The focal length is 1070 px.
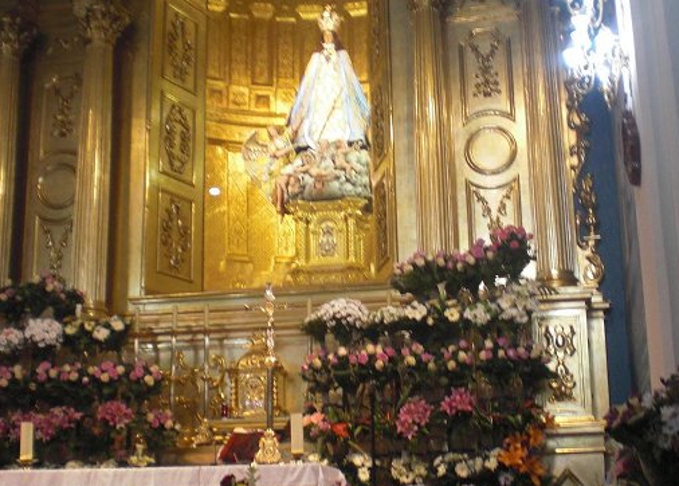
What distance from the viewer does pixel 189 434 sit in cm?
899

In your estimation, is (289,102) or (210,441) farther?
(289,102)

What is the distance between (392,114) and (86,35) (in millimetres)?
3067

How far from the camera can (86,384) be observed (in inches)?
328

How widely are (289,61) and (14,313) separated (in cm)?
433

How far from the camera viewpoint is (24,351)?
28.4 feet

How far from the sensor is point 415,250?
9286 millimetres

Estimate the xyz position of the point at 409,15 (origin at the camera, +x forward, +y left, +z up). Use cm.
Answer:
(999, -65, 211)

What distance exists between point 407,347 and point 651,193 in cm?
226

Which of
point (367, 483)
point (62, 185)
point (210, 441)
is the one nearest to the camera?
point (367, 483)

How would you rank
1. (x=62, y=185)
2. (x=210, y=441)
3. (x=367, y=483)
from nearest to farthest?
1. (x=367, y=483)
2. (x=210, y=441)
3. (x=62, y=185)

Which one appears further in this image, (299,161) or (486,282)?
(299,161)

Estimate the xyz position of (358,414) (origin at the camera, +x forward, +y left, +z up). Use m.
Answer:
(7.69, -0.14, -1.23)

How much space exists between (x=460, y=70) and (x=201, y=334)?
331 cm

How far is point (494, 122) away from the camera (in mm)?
9502

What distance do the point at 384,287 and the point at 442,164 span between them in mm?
1188

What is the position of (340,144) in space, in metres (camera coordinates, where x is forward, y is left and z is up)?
(10.42, -0.01, 0.96)

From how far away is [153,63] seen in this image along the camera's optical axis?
34.7 feet

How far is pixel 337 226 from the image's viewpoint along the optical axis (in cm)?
1057

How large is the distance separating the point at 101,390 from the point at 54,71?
3714 mm

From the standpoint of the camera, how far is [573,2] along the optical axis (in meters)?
8.54

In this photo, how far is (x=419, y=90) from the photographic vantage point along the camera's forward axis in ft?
31.3

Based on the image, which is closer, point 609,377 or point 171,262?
point 609,377
